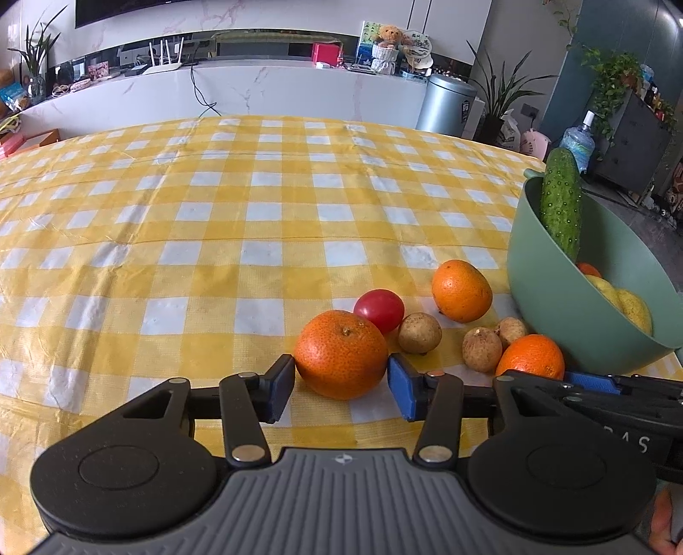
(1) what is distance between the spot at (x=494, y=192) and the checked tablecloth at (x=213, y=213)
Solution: 34.0 cm
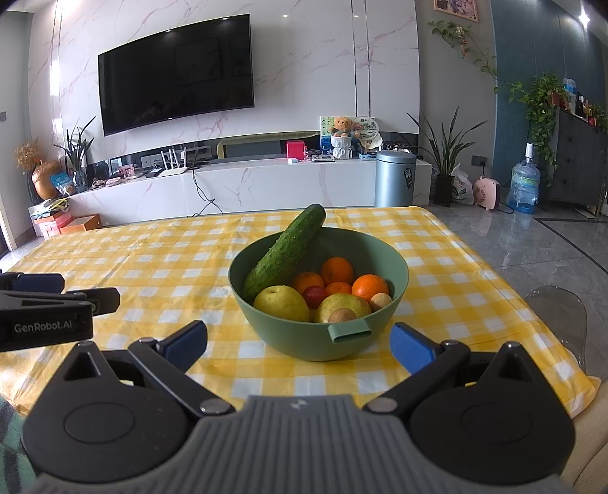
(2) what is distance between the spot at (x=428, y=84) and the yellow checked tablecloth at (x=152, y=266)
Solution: 219.0 cm
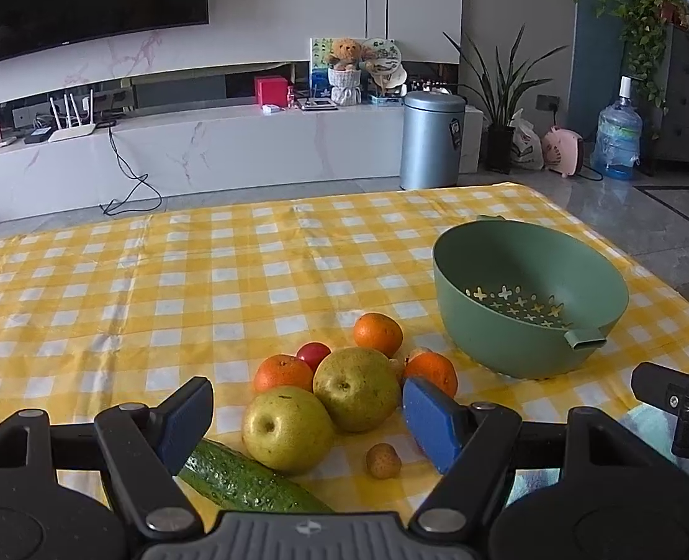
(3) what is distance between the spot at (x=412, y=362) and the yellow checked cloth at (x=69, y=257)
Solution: 48.6 cm
